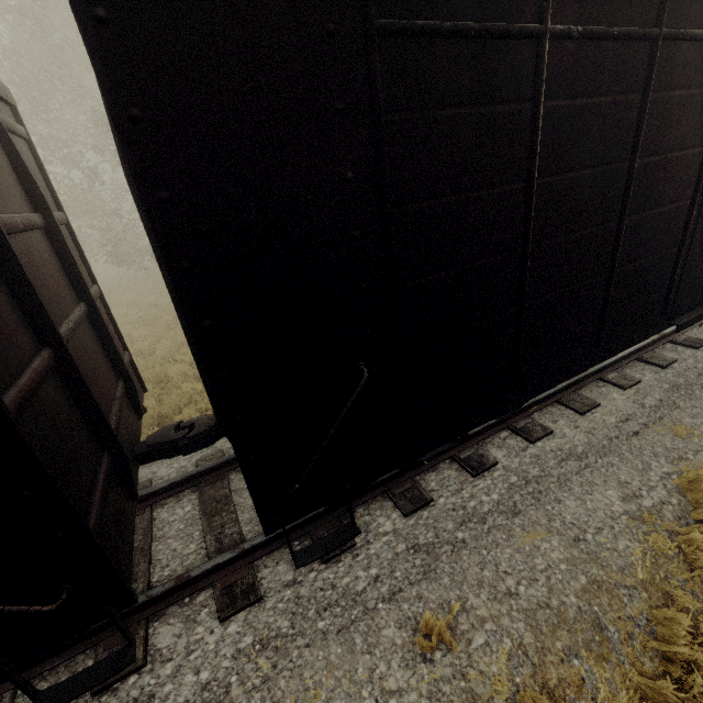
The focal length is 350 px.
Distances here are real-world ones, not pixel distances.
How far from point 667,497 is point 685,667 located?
1666 millimetres

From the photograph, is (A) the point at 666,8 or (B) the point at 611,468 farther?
(B) the point at 611,468

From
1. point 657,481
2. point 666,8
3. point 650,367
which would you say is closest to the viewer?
point 666,8

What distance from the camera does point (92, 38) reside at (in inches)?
55.6

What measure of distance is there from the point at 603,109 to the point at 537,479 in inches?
151

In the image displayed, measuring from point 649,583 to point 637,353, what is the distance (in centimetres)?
423

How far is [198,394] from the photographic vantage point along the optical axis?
780 cm

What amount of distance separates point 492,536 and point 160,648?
11.1 ft

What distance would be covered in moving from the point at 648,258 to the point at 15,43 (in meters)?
23.9

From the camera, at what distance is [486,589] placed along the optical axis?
3363 mm

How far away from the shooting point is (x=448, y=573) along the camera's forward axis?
3539 millimetres

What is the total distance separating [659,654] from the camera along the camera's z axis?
10.0 ft

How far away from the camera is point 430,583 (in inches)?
137

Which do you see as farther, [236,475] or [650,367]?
[650,367]

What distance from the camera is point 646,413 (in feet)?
16.7

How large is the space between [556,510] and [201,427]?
13.4ft

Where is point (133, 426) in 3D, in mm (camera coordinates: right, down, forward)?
(-2473, 853, 3986)

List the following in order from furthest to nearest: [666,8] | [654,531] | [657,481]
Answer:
1. [657,481]
2. [654,531]
3. [666,8]

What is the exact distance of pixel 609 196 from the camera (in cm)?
323

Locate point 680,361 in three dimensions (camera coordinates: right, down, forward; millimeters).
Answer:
(5586, 177, 5969)

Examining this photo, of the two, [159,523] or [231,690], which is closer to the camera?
[231,690]

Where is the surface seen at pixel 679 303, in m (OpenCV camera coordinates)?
(4.27, -0.62, 4.58)

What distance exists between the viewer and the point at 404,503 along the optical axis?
4109mm
